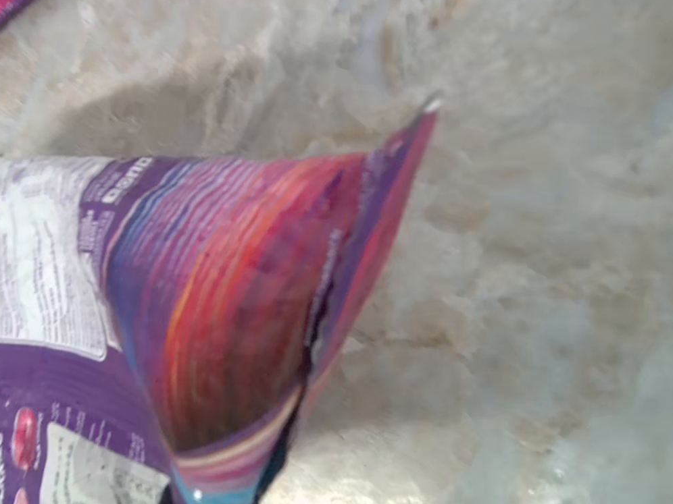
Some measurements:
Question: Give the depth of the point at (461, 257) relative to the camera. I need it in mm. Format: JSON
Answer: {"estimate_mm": 160}

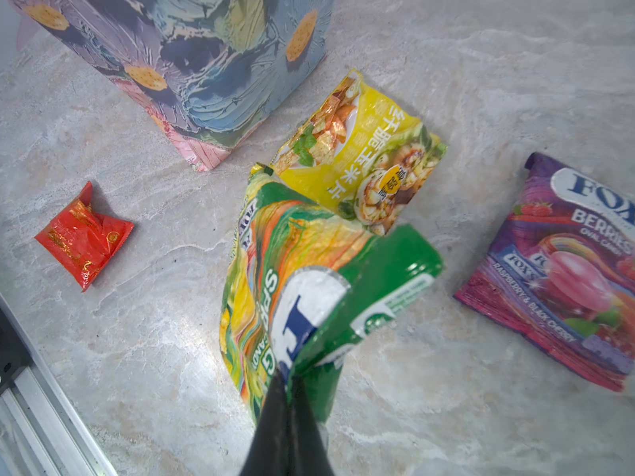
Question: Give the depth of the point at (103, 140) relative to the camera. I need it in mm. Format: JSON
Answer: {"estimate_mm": 309}

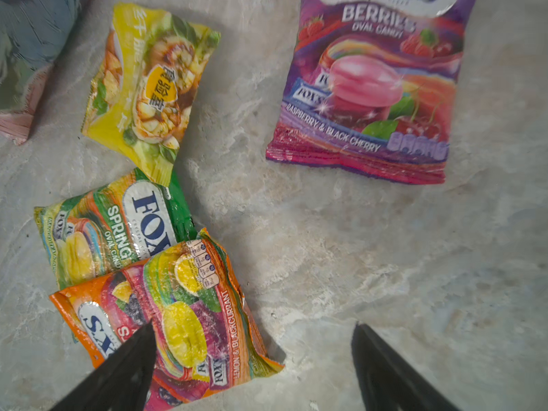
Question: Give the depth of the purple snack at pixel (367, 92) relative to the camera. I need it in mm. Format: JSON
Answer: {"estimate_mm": 169}

